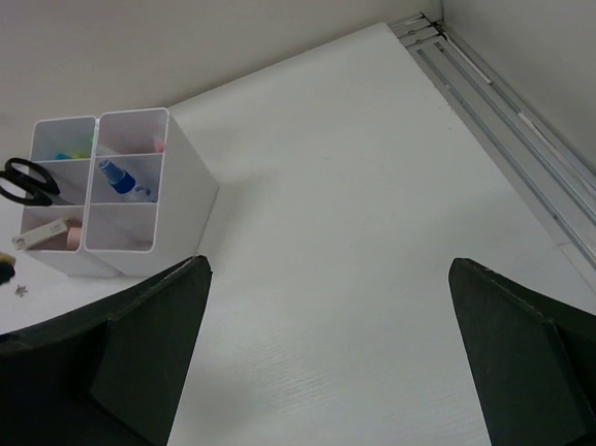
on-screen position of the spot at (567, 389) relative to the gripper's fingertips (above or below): Below.
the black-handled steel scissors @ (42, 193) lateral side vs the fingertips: Left.
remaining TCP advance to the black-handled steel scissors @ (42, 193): 9 in.
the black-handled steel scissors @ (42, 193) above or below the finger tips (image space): Above.
